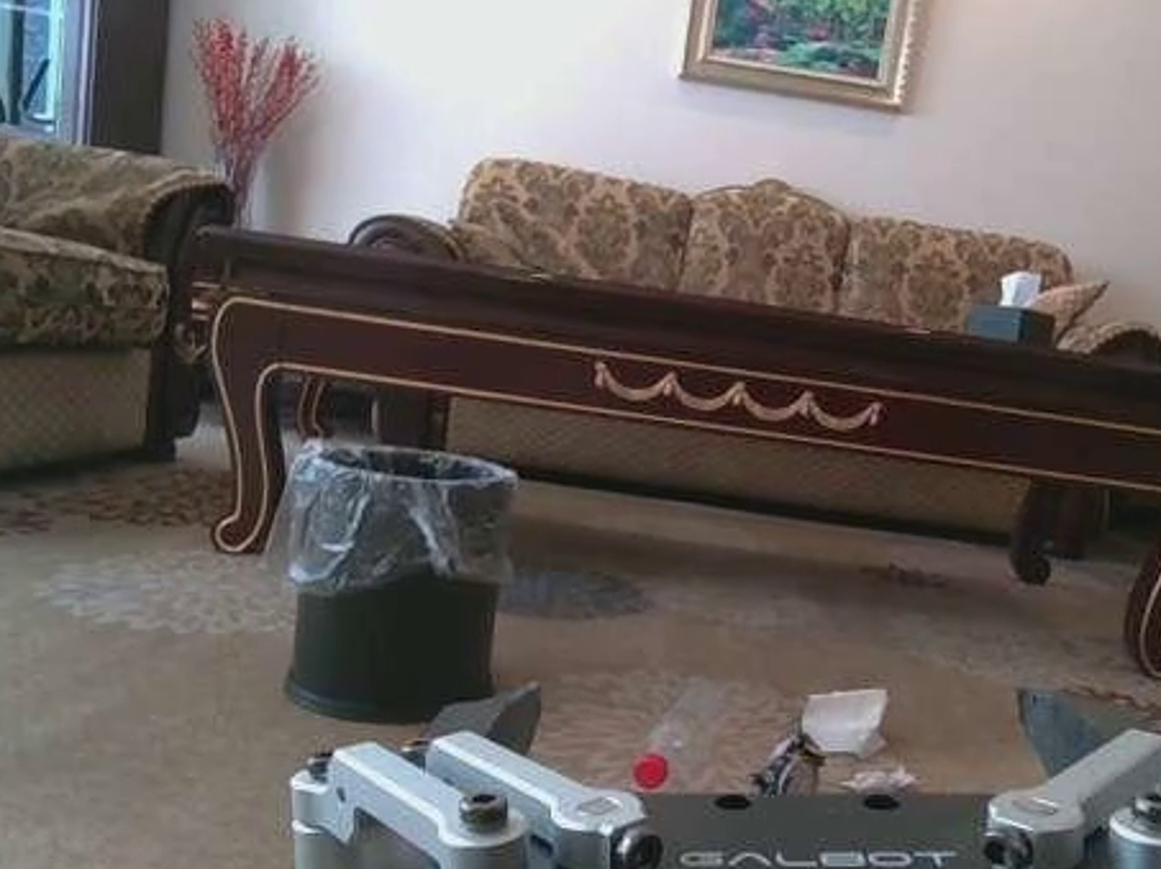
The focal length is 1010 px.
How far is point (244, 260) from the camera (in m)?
1.503
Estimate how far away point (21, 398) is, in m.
1.747
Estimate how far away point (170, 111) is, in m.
3.495
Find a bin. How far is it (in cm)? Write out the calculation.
Location: (395, 531)
Edge pixels: (290, 577), (497, 593)
Apparent size = sqrt((497 - 290)**2 + (593 - 577)**2) = 208 px
Physical size ~ 21.3 cm
Distance from the camera = focal length * physical size / apparent size = 1010 * 21.3 / 208 = 103.4 cm
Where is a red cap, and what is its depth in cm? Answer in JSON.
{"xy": [652, 770], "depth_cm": 94.4}
